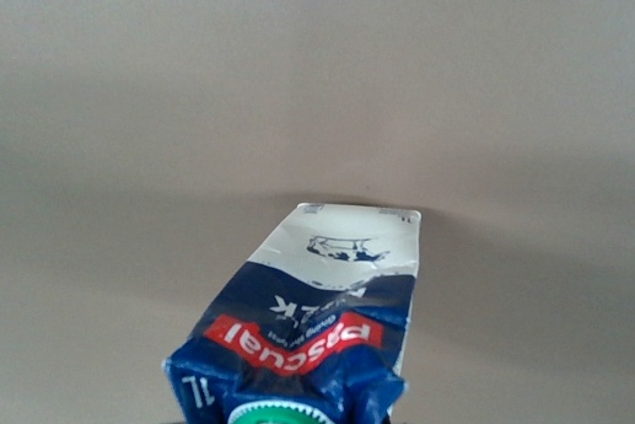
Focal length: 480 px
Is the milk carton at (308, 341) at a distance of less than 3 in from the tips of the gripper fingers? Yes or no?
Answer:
yes
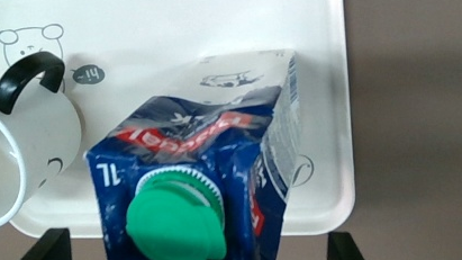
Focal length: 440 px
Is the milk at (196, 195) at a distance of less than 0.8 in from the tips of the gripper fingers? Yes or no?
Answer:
no
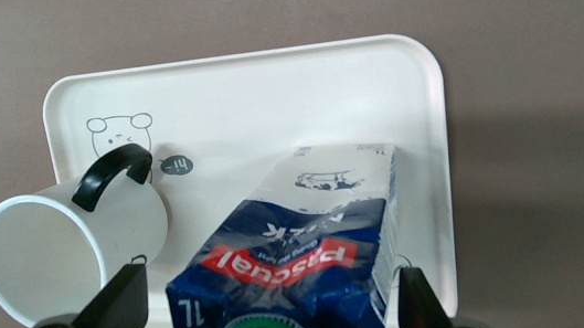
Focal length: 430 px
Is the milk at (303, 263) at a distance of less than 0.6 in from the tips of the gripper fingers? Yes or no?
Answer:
no
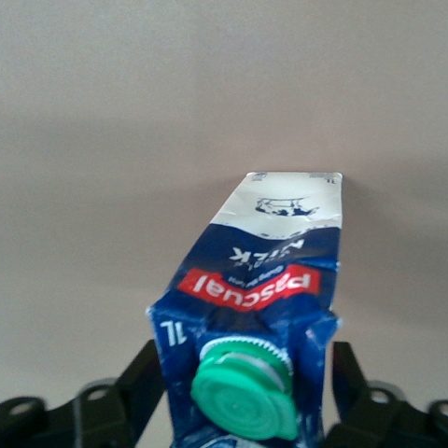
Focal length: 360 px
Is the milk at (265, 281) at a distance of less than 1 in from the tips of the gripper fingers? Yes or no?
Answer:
no
